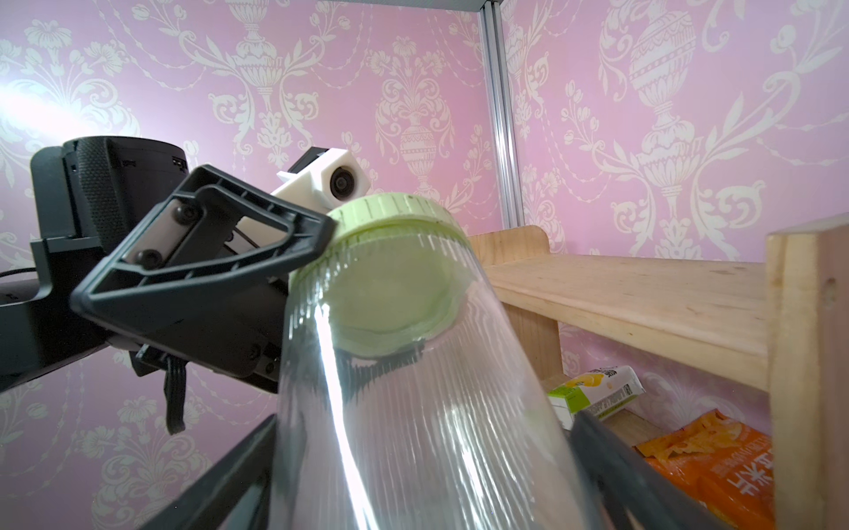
1. How do I get my jaws over to the orange snack bag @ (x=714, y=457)? Need all three directions.
For the tool tip to get to the orange snack bag, move it 27.3 cm right, 19.5 cm down and 11.4 cm forward.
2. Are my fingertips within 27 cm of the small carton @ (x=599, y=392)?
No
